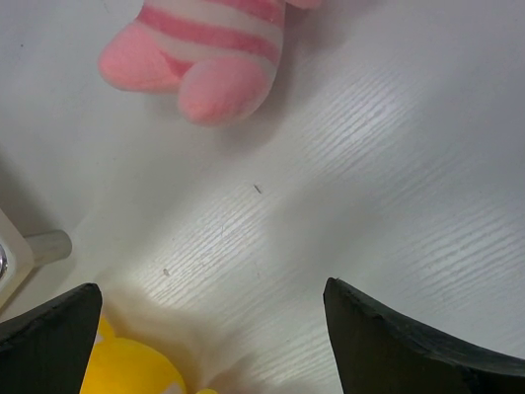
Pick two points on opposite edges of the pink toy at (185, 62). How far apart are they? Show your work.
Real span ≈ 9.3 cm
Edges: (99, 62), (277, 62)
Span in the image = 277 - 99 = 178 px
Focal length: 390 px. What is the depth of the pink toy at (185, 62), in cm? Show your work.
Depth = focal length × real span / span in the image = 390 × 9.3 / 178 = 20.4 cm
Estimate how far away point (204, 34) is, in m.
0.19
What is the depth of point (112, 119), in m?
0.28
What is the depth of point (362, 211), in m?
0.24
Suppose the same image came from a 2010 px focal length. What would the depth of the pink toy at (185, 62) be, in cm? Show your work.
Depth = focal length × real span / span in the image = 2010 × 9.3 / 178 = 105.0 cm
